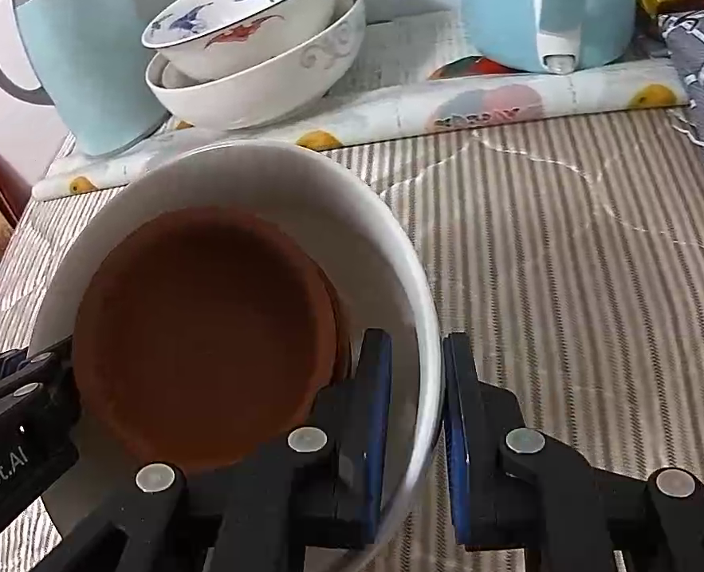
Estimate how far from the lens the spot at (489,322) is. (Unit: inches) Roughly is fine. Answer in JSON. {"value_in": 10}
Can you tell me whether the spot at (62,75) or the spot at (670,55) is closer to the camera? Answer in JSON. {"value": "spot at (670,55)"}
What depth does the camera see the spot at (479,54) at in inches? Roughly is fine. Answer in JSON. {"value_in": 15}
I'd like the distance from the camera to the spot at (603,175). (Unit: inches) Roughly is fine. Answer in JSON. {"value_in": 11}
Could you estimate how far the spot at (94,364) is from the camera in inches? Roughly is fine. Answer in JSON. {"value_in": 5}
